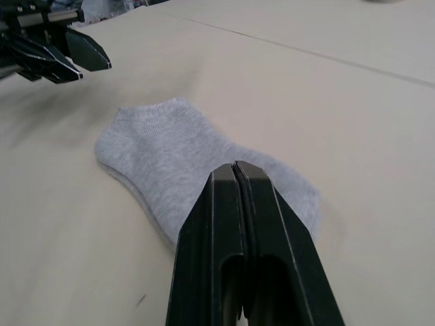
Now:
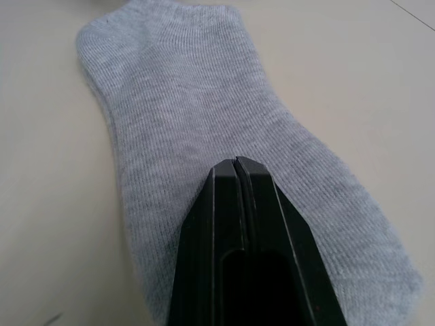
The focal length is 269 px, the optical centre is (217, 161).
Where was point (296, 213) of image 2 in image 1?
on the gripper
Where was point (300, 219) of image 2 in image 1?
on the gripper
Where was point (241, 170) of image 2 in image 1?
on the gripper
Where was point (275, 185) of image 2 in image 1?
on the gripper
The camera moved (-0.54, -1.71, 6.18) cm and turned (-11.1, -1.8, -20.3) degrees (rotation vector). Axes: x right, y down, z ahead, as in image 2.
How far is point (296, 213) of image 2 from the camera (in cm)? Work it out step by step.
Same point in image 1: it moves with the camera, so can't triangulate
Depth by eye ~ 6.6 cm
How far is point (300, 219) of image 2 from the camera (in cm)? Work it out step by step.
Same point in image 1: it moves with the camera, so can't triangulate
Depth by eye ~ 6.5 cm
